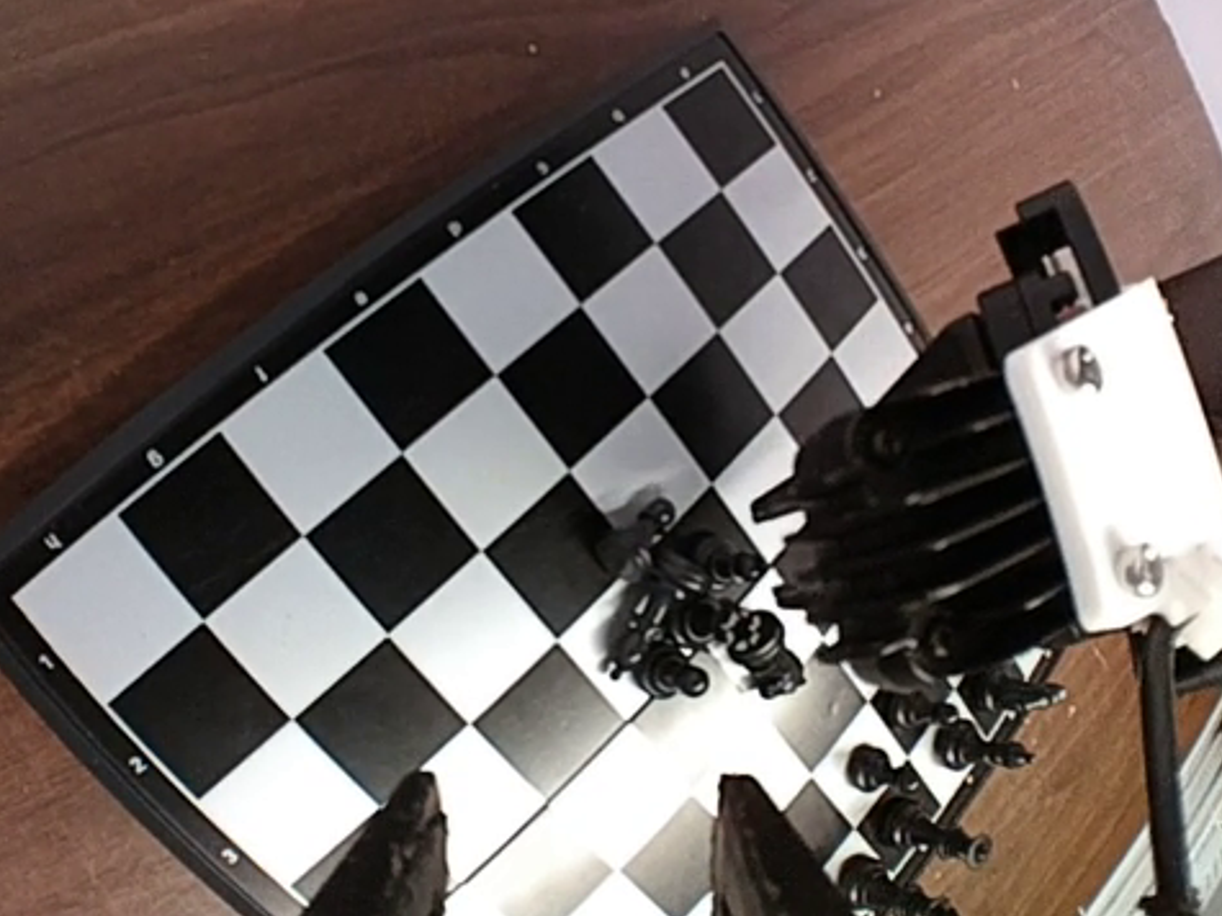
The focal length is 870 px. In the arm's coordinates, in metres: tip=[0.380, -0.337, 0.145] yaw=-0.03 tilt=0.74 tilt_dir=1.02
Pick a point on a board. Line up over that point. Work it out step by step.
Board: pixel (320, 585)
Spot straight below the gripper: (383, 673)
Gap right in the picture: about -0.016 m
Gap up in the picture: about 0.022 m
Picture right, in the arm's axes = (cos(yaw), sin(yaw)) = (cos(-0.03), sin(-0.03)) = (1.000, -0.030)
Picture up, in the arm's axes = (-sin(yaw), cos(yaw)) = (0.030, 1.000)
Move = gap right * picture right + gap up * picture up = -0.016 * (1.000, -0.030) + 0.022 * (0.030, 1.000) = (-0.015, 0.022) m
Target = tip + move = (0.380, -0.337) + (-0.015, 0.022) = (0.365, -0.315) m
Length of the move = sqrt((-0.015)^2 + 0.022^2) = 0.027 m
Lined up to begin with (within 0.02 m)? 0.027 >= 0.02, so no
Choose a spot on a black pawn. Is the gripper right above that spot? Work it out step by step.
Black pawn: pixel (958, 744)
Spot straight below the gripper: (383, 673)
Gap right in the picture: about 0.197 m
Gap up in the picture: about -0.043 m
Picture right, in the arm's axes = (cos(yaw), sin(yaw)) = (cos(-0.03), sin(-0.03)) = (1.000, -0.030)
Picture up, in the arm's axes = (-sin(yaw), cos(yaw)) = (0.030, 1.000)
Move = gap right * picture right + gap up * picture up = 0.197 * (1.000, -0.030) + (-0.043) * (0.030, 1.000) = (0.196, -0.049) m
Target = tip + move = (0.380, -0.337) + (0.196, -0.049) = (0.576, -0.386) m
Length of the move = sqrt(0.196^2 + (-0.049)^2) = 0.202 m
Lined up (within 0.02 m)? 0.202 >= 0.02, so no
